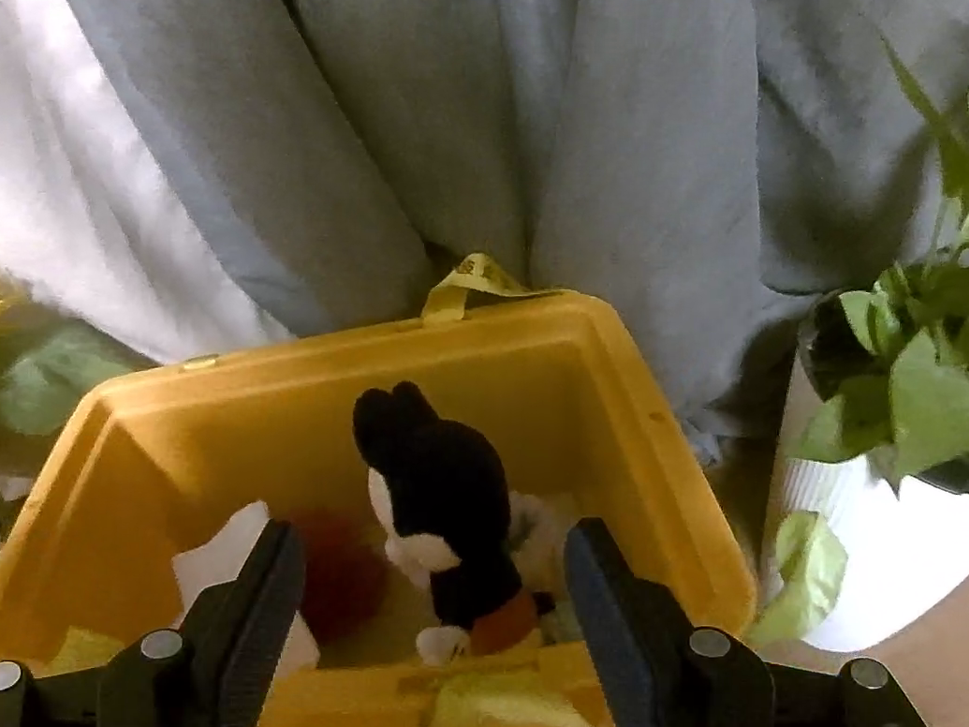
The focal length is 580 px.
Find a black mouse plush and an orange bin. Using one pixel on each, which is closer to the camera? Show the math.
Black mouse plush: pixel (436, 483), depth ≈ 21.1 cm
Orange bin: pixel (161, 453), depth ≈ 31.2 cm
Comparison: 21.1 < 31.2
Closer to the camera: black mouse plush
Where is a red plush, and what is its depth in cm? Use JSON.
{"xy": [343, 572], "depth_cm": 30.2}
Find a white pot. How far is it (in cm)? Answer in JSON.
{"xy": [916, 542], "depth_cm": 15.4}
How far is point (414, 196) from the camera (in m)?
0.27
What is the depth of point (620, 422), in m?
0.23
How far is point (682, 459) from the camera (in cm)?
18.9
